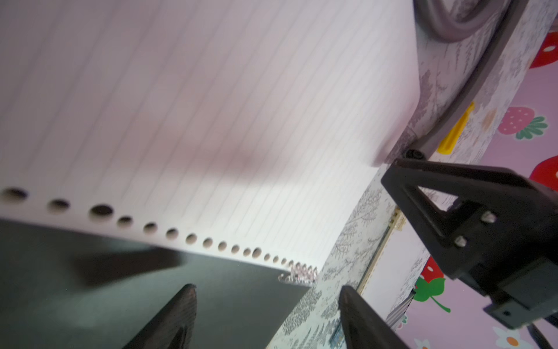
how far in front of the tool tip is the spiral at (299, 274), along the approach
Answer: About 57 mm.
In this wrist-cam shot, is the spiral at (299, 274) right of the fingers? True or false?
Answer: True.
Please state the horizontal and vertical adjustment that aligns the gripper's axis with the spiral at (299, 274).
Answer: 24 mm to the right; 59 mm down.
